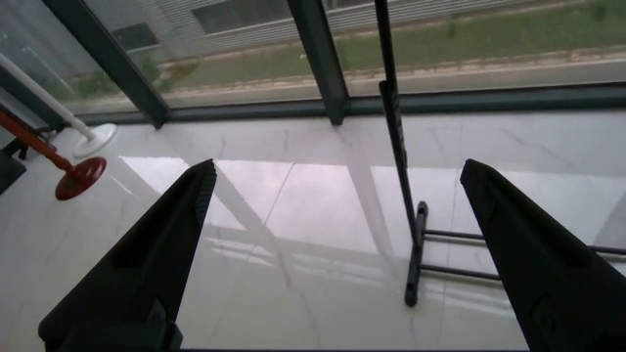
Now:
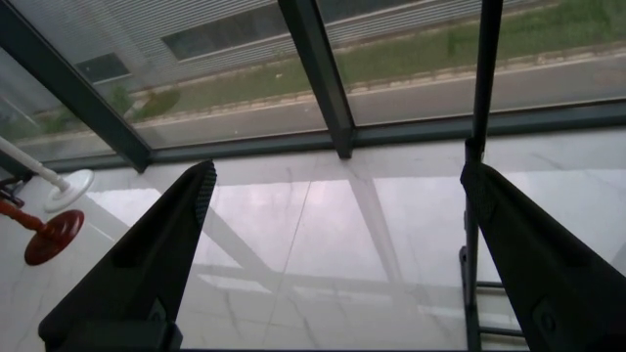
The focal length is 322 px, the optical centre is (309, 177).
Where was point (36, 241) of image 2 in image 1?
[66, 179]
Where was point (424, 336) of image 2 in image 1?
[375, 271]
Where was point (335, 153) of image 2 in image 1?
[328, 119]
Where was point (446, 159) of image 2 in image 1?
[425, 130]
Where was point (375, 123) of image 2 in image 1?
[367, 96]
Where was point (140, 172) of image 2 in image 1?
[157, 128]
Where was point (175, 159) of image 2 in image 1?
[189, 119]
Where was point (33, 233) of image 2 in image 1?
[64, 172]
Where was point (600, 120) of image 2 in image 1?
[567, 103]
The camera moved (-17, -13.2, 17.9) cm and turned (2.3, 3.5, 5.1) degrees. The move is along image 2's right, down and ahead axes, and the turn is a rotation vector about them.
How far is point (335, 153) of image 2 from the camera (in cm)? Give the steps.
Match in image 1: (328, 119)
Lens distortion: small
Corrected for the turn = (328, 119) rotated by (-2.3, -3.5, -5.1) degrees = (304, 132)
Shift in x = 304 − 335 = -31 px
Pixels from centre = 304 − 309 = -5 px
Depth = (focal length × move right − pixels from centre × move ahead) ÷ shift = (322 × (-17) − (-5) × 17.9) ÷ (-31) = (-5474 − (-89.5)) ÷ (-31) = -5384.5 ÷ (-31) = 173.7 cm
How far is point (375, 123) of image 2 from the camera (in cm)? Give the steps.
Match in image 1: (367, 96)
Lens distortion: small
Corrected for the turn = (367, 96) rotated by (-2.3, -3.5, -5.1) degrees = (340, 106)
Shift in x = 340 − 375 = -35 px
Pixels from centre = 340 − 309 = 31 px
Depth = (focal length × move right − pixels from centre × move ahead) ÷ shift = (322 × (-17) − 31 × 17.9) ÷ (-35) = (-5474 − 554.9) ÷ (-35) = -6028.9 ÷ (-35) = 172.3 cm
